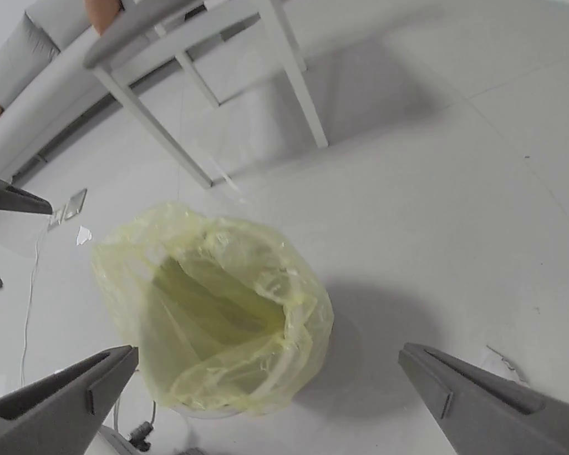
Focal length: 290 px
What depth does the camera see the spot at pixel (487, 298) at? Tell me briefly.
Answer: Close to 0.401 metres.
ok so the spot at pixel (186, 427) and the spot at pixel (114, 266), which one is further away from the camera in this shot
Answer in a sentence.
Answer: The spot at pixel (186, 427) is the farther one.
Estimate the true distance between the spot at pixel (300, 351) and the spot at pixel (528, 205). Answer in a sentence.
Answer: That's roughly 0.484 metres.
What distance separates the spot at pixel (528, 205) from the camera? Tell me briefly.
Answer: Maybe 0.427 metres.
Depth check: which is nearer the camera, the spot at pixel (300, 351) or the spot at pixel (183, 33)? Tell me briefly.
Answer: Closer: the spot at pixel (300, 351)
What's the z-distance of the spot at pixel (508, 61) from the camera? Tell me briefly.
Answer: 0.571 metres, roughly.
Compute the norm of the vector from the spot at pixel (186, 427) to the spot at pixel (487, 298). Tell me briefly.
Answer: Somewhere around 0.584 metres.
